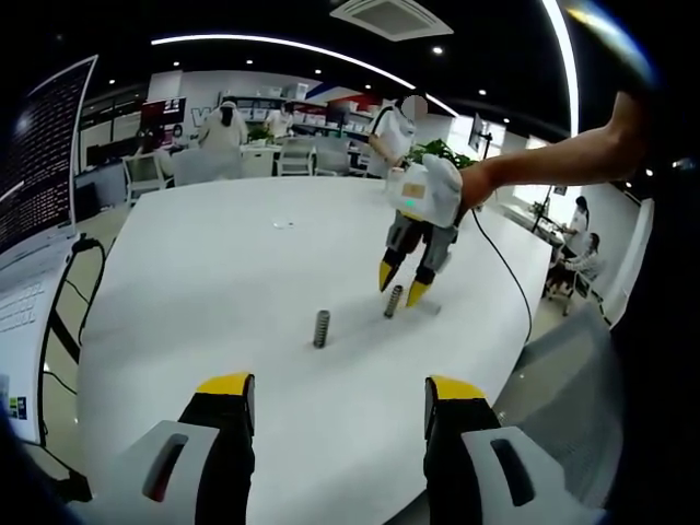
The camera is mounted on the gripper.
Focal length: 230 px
(1) Roughly how far is the spot at column 386, row 120 from the spot at column 360, row 248 in the actual scene, in millimeters? Roughly is fine. Return JSON.
Solution: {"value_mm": 1400}
(2) Can you estimate how far the spot at column 461, row 291 is from the spot at column 330, row 89, in millimeters? Roughly is fine. Return JSON.
Solution: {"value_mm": 6441}
(3) Who's farther from the camera here, the spot at column 330, row 89 or the spot at column 386, row 120? Return JSON.
Solution: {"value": "spot at column 330, row 89"}
